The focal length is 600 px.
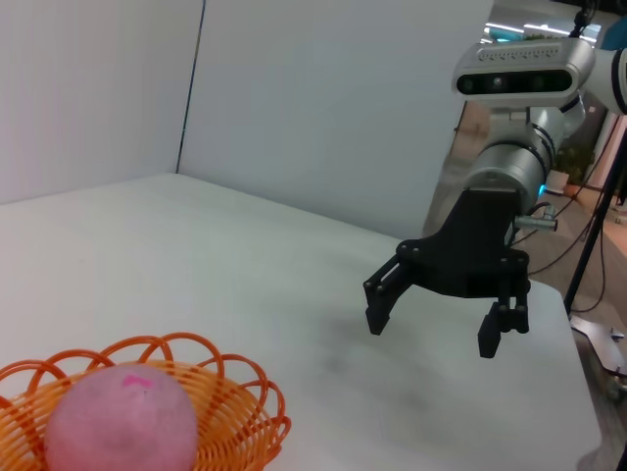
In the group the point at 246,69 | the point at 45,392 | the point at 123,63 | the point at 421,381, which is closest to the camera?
the point at 45,392

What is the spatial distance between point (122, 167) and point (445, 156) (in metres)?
0.423

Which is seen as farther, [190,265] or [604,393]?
[604,393]

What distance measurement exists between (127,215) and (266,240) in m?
0.153

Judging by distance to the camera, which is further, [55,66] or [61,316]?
[55,66]

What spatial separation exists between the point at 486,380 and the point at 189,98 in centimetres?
60.2

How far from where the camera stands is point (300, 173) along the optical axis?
860 mm

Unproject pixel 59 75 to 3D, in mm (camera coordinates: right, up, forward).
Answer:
(-251, 165, 611)

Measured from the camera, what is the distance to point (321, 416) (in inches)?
14.31

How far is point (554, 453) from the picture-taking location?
0.381 m

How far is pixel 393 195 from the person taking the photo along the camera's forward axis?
2.744ft

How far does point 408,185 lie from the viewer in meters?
0.829

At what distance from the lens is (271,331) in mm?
458

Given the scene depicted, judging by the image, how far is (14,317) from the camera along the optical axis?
1.301 ft

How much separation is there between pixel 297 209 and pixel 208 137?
0.175 metres

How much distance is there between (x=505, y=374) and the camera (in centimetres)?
47.7

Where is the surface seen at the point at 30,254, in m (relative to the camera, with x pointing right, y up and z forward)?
(-0.228, -0.014, 0.497)

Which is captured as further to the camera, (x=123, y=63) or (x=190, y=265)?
(x=123, y=63)

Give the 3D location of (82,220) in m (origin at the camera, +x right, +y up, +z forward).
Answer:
(-0.225, 0.018, 0.603)

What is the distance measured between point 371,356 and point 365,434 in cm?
10.3

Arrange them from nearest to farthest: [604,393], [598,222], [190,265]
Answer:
[190,265]
[604,393]
[598,222]

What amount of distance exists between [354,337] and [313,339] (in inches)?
1.49

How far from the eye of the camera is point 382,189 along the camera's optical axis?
32.98 inches
